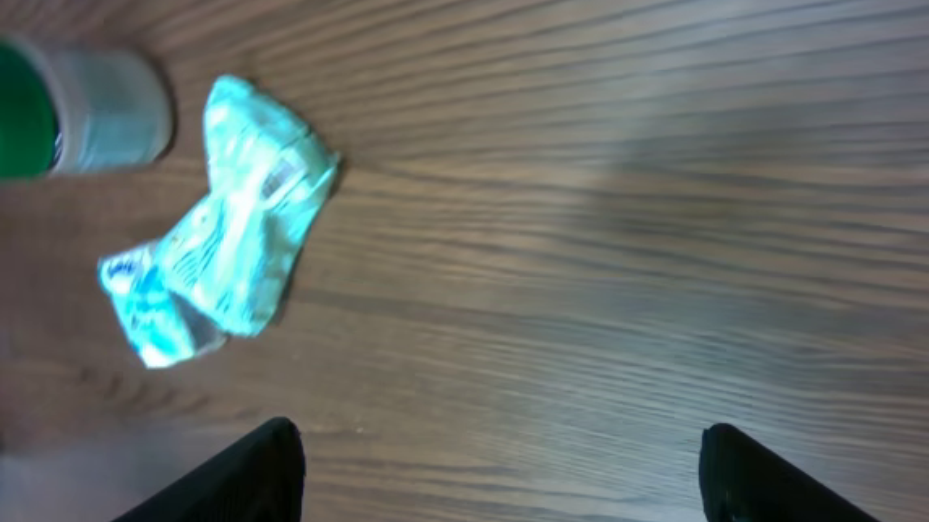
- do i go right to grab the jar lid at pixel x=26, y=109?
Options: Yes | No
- No
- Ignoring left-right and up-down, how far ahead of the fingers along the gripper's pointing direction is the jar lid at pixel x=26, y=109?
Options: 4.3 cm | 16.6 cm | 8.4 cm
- 16.6 cm
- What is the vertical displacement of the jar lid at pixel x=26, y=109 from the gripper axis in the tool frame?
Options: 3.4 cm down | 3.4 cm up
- 3.4 cm up
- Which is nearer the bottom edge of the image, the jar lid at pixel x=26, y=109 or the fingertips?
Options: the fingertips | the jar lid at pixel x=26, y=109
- the fingertips
